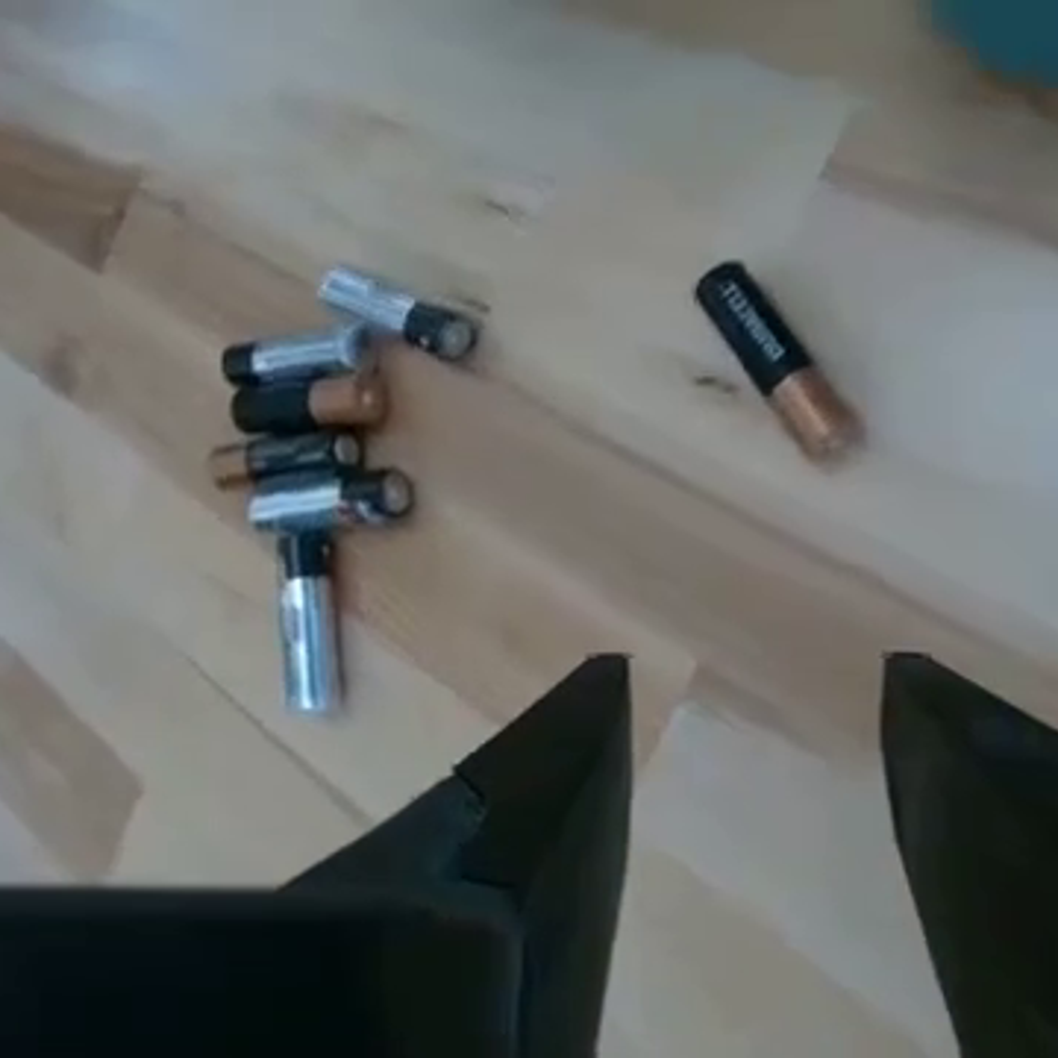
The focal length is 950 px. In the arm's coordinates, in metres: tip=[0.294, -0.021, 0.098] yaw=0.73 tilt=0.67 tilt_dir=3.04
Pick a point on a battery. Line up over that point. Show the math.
Battery: at (436, 327)
Where the gripper would land: (943, 682)
Gap right in the picture ≈ -0.122 m
Gap up in the picture ≈ 0.090 m
Picture right, in the arm's axes = (cos(yaw), sin(yaw)) = (cos(0.73), sin(0.73)) = (0.745, 0.667)
Picture up, in the arm's axes = (-sin(yaw), cos(yaw)) = (-0.667, 0.745)
Move = gap right × picture right + gap up × picture up = -0.122 × (0.745, 0.667) + 0.090 × (-0.667, 0.745) = (-0.151, -0.014) m
Goal = tip + move = (0.294, -0.021) + (-0.151, -0.014) = (0.143, -0.035) m
Length of the move = √((-0.151)² + (-0.014)²) = 0.152 m
Already lined up (within 0.02 m)? 0.152 ≥ 0.02, so no
